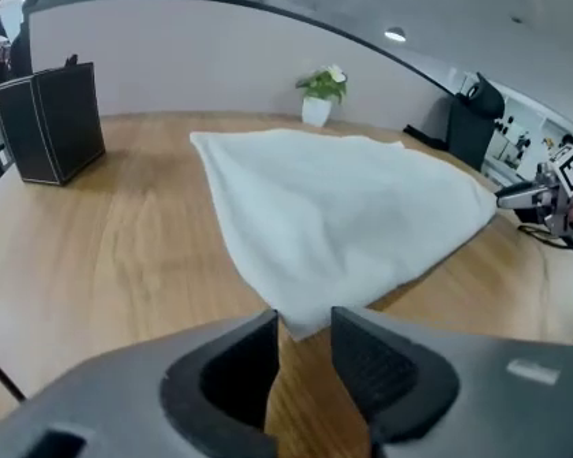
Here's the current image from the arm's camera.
Can you tell me whether the surface at (167, 306) or the surface at (197, 212) is closer to the camera? Tell me briefly.
The surface at (167, 306) is closer to the camera.
Let me know the depth of the shirt located at (334, 207). Use m. Tell me briefly.
I'd say 0.203 m.
Say the depth of the surface at (190, 63). Use m. Tell me briefly.
The surface at (190, 63) sits about 0.328 m away.
Distance of the surface at (126, 218) from the lens (m)? Tell me briefly.
The surface at (126, 218) sits about 0.158 m away.
Give me the depth of the surface at (365, 294). Use m. Tell me briefly.
I'd estimate 0.141 m.
does the surface at (285, 312) sit further than 0.09 m away from the lens
Yes or no?
yes
